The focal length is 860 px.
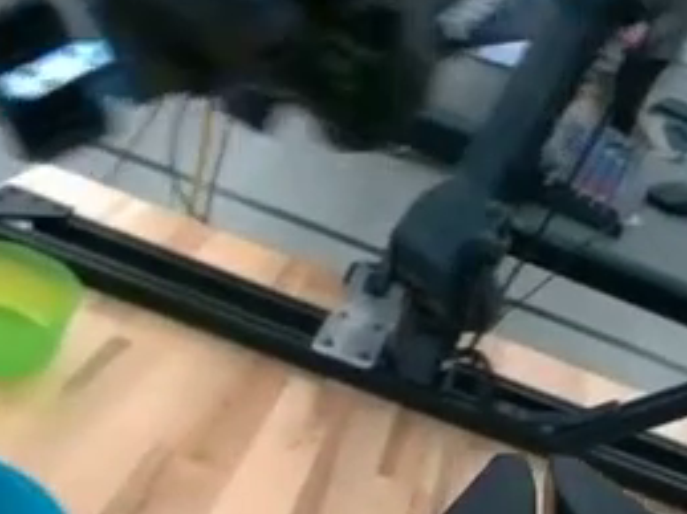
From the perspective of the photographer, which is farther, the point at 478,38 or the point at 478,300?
the point at 478,300

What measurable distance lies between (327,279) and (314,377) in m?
0.160

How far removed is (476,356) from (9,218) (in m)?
0.396

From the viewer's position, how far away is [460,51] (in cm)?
52.3

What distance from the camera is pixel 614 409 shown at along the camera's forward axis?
2.174ft

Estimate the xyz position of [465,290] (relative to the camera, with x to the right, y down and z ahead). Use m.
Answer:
(0.093, 0.025, 0.639)

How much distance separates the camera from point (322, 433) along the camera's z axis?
630 mm

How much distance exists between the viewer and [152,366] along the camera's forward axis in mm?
645

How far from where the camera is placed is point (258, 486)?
1.845 feet

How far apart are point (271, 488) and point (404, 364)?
0.174 metres

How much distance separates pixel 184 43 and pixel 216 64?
0.017 meters

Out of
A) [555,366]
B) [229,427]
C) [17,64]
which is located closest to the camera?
[17,64]

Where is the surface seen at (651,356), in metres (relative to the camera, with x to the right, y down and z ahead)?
(0.972, 0.311, 2.598)

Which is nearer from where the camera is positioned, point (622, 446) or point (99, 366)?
point (99, 366)

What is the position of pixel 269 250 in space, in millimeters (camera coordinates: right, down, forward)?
(-68, -5, 850)

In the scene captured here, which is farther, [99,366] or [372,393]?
[372,393]

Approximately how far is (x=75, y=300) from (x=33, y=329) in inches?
1.36

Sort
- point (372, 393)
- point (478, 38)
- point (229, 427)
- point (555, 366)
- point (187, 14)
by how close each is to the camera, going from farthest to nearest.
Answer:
point (555, 366)
point (372, 393)
point (229, 427)
point (478, 38)
point (187, 14)

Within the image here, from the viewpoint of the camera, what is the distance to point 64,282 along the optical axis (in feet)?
2.098

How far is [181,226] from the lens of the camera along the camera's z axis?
84.5 centimetres

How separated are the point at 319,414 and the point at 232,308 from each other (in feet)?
0.417

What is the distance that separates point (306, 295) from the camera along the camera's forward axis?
31.29 inches

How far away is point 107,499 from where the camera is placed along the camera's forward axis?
1.694ft
